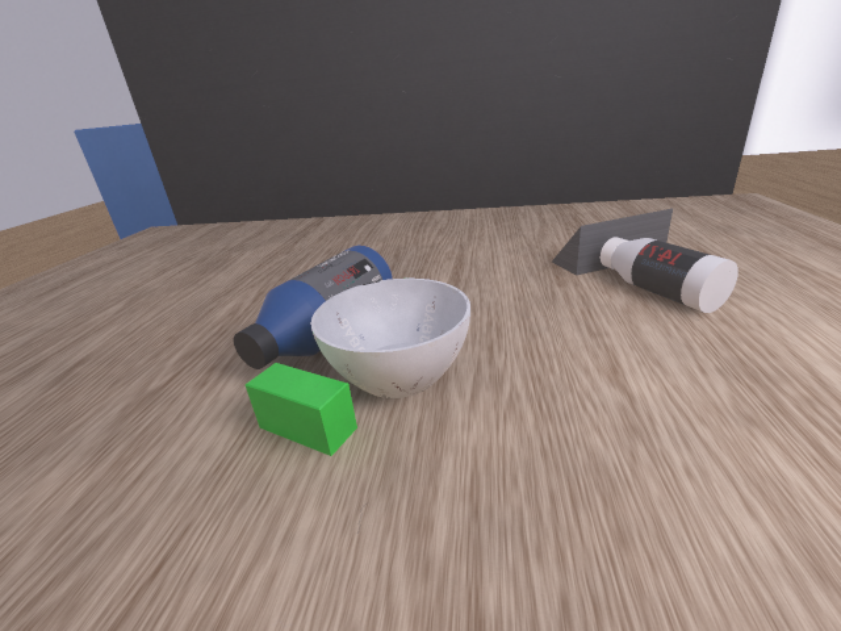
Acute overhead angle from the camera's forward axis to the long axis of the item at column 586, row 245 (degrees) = 75
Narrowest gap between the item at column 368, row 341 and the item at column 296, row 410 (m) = 0.010
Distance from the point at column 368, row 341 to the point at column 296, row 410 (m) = 0.102
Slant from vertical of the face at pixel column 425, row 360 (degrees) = 13
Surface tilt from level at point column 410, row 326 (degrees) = 58
